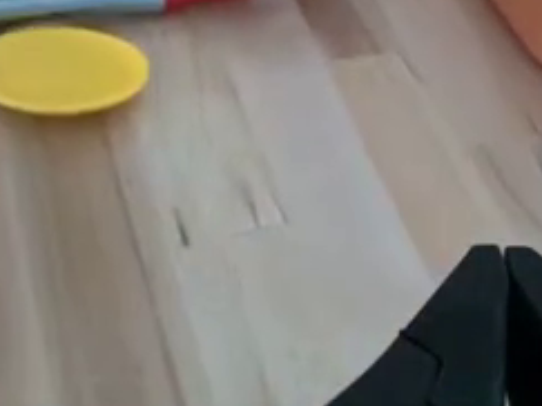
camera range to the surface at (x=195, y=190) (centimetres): 28.7
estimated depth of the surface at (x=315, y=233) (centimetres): 28.2
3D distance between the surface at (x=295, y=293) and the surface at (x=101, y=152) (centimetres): 9.1
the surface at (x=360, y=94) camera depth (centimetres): 32.4
